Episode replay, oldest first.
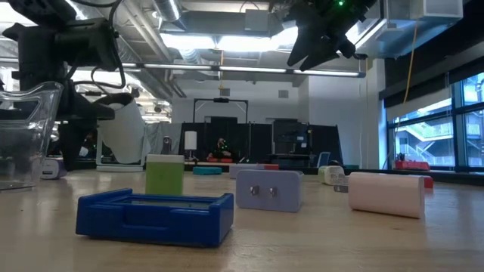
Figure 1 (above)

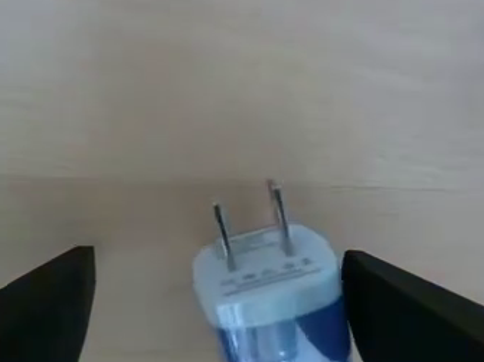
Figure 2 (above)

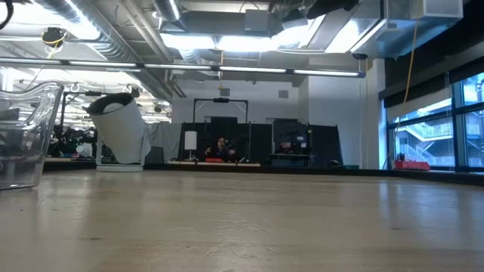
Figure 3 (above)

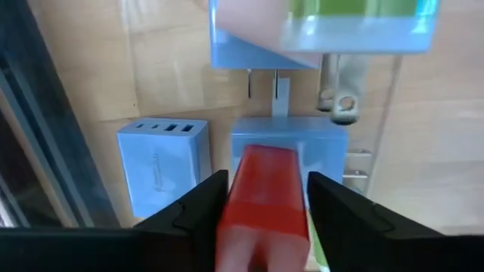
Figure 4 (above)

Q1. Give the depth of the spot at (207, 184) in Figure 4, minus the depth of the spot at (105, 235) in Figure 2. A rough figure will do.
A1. -2 centimetres

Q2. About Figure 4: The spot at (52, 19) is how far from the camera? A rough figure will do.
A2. 14 centimetres

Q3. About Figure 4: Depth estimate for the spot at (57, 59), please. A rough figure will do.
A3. 15 centimetres

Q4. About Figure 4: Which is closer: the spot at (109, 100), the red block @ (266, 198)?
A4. the red block @ (266, 198)

